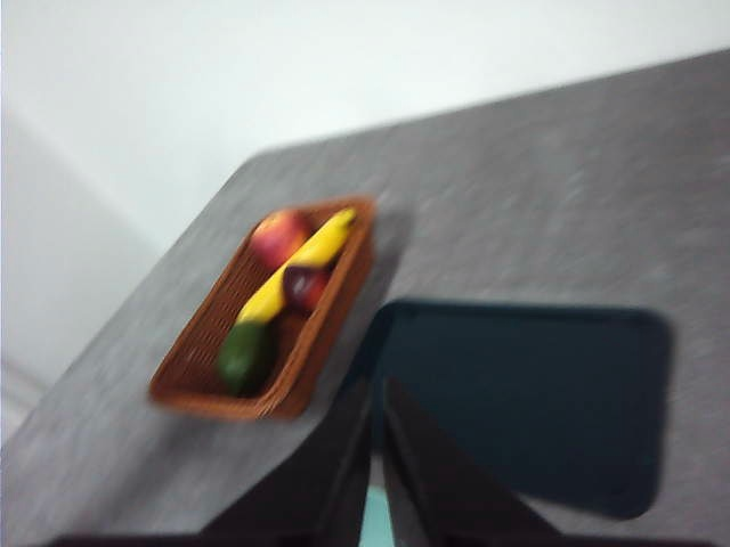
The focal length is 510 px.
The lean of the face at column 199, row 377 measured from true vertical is 14 deg.
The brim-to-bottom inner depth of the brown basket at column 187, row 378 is 59 millimeters.
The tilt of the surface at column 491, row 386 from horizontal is 0 deg.
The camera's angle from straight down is 54 deg.
